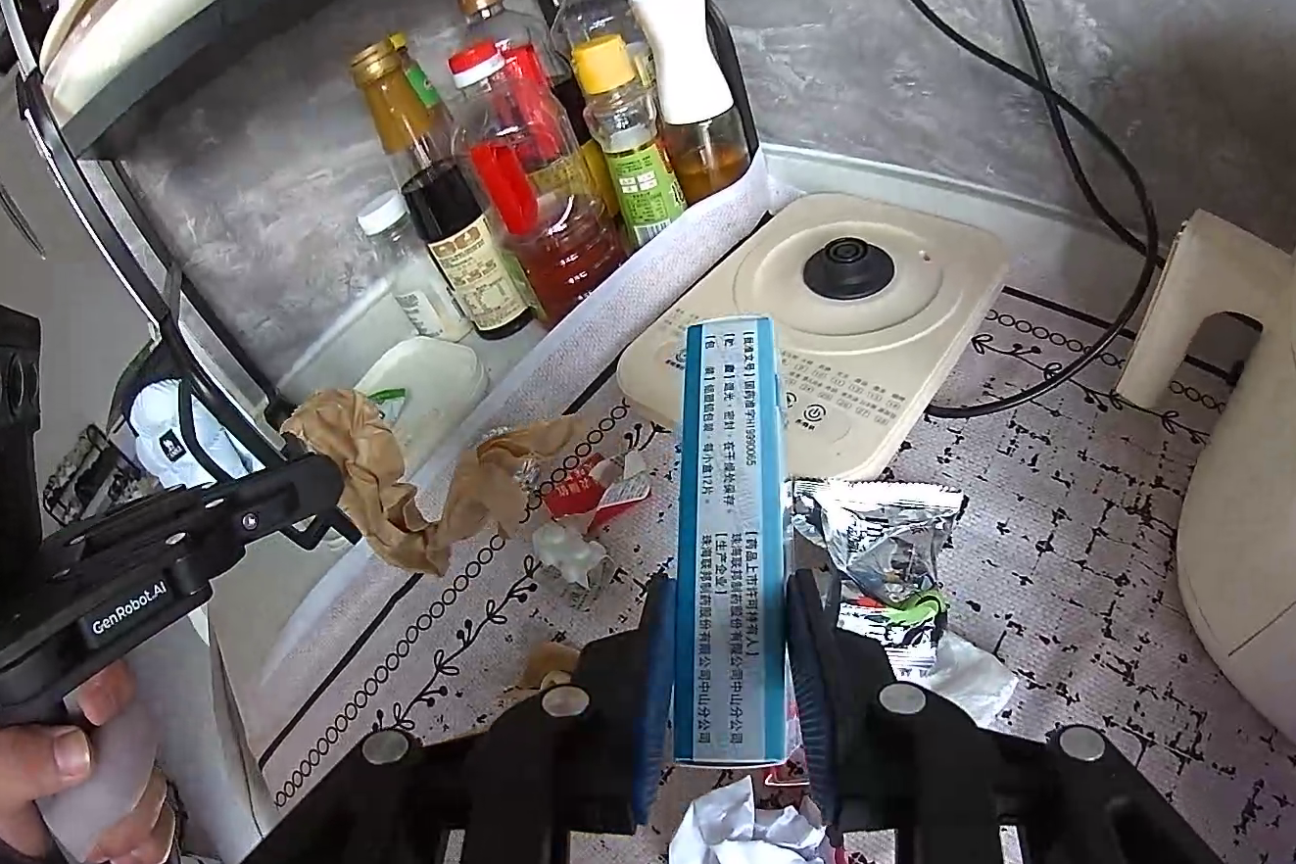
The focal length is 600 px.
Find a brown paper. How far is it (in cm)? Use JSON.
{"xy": [343, 426], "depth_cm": 17.5}
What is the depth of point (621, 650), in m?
0.09
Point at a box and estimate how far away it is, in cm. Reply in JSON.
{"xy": [729, 678], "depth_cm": 10.8}
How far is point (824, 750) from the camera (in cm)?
7.2
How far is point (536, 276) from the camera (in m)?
0.38
